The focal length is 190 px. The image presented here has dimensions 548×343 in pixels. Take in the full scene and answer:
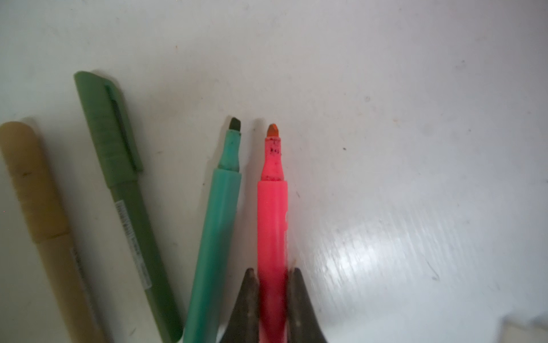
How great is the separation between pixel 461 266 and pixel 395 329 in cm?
4.8

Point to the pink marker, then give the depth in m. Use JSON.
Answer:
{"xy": [272, 219], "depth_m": 0.086}

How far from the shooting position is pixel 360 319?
103mm

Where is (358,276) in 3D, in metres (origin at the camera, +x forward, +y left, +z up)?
(0.104, -0.046, -0.054)

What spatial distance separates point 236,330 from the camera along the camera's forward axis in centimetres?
6.0

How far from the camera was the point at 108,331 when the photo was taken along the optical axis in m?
0.102

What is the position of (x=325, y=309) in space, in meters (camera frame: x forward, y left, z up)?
(0.104, -0.028, -0.071)

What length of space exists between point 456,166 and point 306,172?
82 mm

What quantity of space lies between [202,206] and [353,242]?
8.4cm

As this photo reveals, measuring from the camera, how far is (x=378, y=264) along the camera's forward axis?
10.4cm

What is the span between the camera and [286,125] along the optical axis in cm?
10.5

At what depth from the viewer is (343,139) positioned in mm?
105

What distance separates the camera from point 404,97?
10.6cm

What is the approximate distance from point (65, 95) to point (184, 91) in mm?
66

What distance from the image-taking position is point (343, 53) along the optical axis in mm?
107
